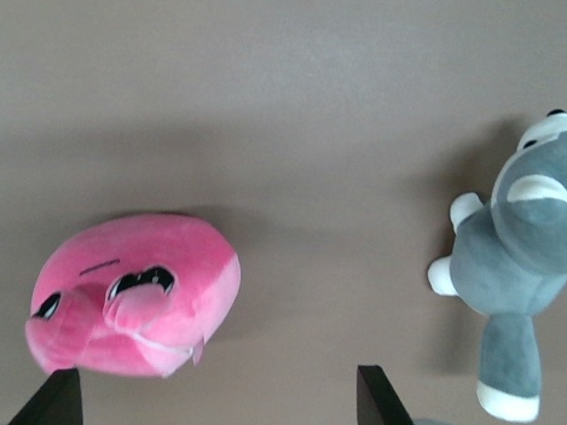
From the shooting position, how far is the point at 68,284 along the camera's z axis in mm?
350

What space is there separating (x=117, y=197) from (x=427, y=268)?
13.27 inches

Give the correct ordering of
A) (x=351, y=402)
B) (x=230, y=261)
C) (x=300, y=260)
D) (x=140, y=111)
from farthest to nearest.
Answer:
(x=351, y=402)
(x=300, y=260)
(x=140, y=111)
(x=230, y=261)

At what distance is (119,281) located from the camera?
1.057ft

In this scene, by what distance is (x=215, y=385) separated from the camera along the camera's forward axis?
1.753ft

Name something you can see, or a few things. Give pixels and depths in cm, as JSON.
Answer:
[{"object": "pink toy", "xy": [140, 293], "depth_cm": 30.6}]

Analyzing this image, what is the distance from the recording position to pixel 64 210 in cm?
47.2

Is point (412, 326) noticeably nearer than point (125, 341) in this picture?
No

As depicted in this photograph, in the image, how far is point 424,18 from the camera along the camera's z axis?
0.453m

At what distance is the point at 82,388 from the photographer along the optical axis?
52.3 centimetres

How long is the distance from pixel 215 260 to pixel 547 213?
258mm

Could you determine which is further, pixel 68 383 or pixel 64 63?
pixel 64 63

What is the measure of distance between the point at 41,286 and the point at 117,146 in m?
0.162

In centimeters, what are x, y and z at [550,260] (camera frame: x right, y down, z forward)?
(21.1, 3.8, 38.4)

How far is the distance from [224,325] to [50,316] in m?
0.236

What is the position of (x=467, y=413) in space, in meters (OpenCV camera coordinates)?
(0.215, 0.237, 0.566)

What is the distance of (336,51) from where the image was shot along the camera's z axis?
1.490ft

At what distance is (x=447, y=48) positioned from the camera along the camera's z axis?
46.2 cm
